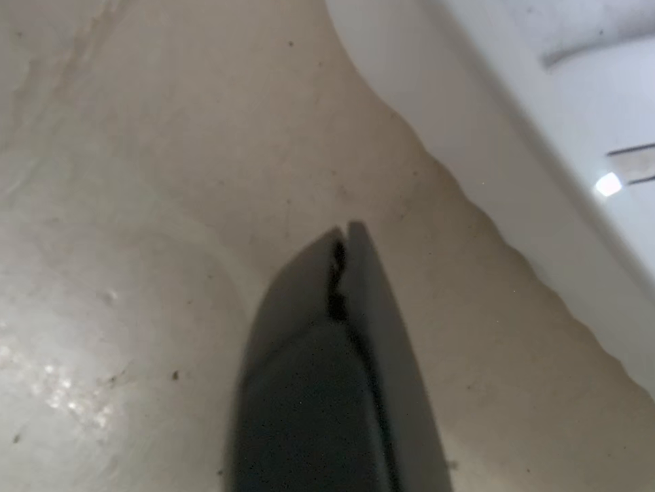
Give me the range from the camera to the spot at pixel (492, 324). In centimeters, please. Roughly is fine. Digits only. 13
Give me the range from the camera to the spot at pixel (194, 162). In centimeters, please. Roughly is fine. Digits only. 11
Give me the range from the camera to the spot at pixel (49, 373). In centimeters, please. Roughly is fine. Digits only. 11
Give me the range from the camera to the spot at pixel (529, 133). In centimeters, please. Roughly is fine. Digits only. 6
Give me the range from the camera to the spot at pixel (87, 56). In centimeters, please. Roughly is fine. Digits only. 11
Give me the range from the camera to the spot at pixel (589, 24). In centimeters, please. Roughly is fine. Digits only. 13
